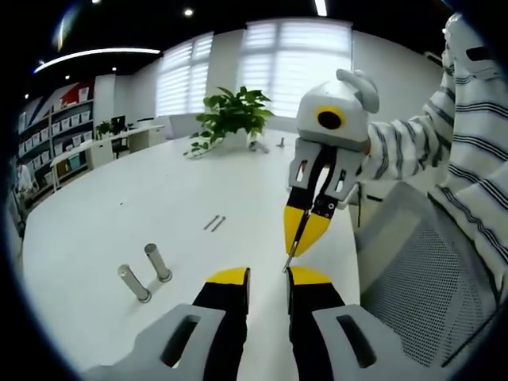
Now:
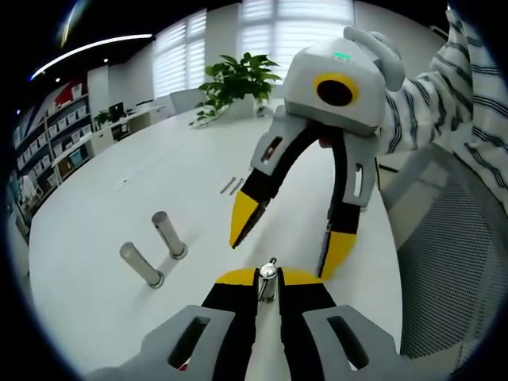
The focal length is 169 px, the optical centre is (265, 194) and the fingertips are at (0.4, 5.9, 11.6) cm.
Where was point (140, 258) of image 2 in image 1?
[133, 278]
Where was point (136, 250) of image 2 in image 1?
[131, 271]
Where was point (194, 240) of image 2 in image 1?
[178, 267]
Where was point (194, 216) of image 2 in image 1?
[180, 247]
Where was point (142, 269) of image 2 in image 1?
[134, 286]
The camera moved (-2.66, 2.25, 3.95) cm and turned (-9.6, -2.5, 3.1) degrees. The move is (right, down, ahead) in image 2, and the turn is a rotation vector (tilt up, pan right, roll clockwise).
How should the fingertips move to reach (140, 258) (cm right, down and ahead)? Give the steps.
Match in image 1: (133, 278)
Lens distortion: too large to triangulate
Depth ≈ 12.6 cm
Right of the camera ≈ -12.6 cm
Down from the camera ≈ 6.4 cm
Offset = (right, down, depth) − fingertips = (-12.6, 6.4, 12.6) − (0.4, 5.9, 11.6) = (-13.0, 0.5, 1.0) cm
Is that point where the fingertips would close? no
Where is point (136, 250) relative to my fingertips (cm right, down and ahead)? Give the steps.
Match in image 1: (131, 271)
Lens distortion: too large to triangulate
Depth ≈ 12.4 cm
Right of the camera ≈ -12.7 cm
Down from the camera ≈ 5.5 cm
Offset = (right, down, depth) − fingertips = (-12.7, 5.5, 12.4) − (0.4, 5.9, 11.6) = (-13.1, -0.4, 0.8) cm
Is that point where the fingertips would close? no
